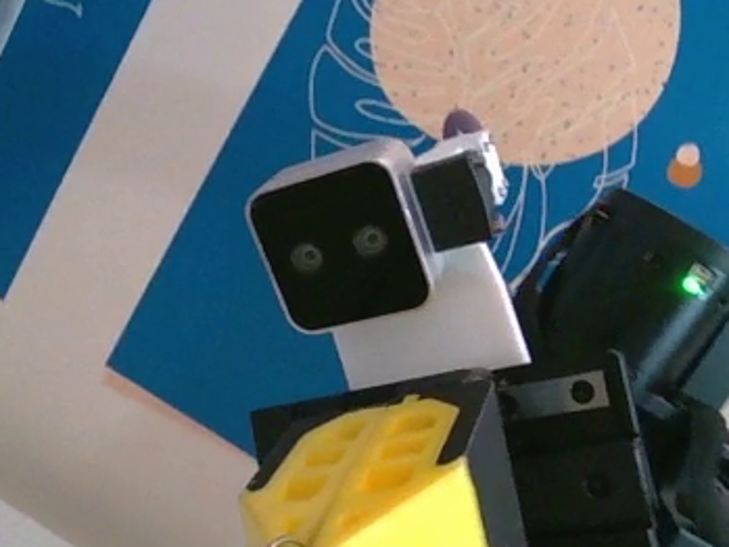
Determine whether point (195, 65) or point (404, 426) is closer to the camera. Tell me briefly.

Closer: point (404, 426)

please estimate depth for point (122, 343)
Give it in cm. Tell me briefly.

About 72.4 cm from the camera.

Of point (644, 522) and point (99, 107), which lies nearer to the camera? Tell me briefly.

Going with point (644, 522).

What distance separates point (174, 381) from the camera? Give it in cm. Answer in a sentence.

It's 72.3 cm away.

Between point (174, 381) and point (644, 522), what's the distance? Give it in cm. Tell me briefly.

About 58.0 cm.

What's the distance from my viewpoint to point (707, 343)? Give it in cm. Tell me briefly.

27.2 cm, roughly.

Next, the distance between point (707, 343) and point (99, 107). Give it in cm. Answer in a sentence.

My estimate is 57.3 cm.

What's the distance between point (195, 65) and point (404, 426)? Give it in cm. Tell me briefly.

Roughly 56.6 cm in a straight line.

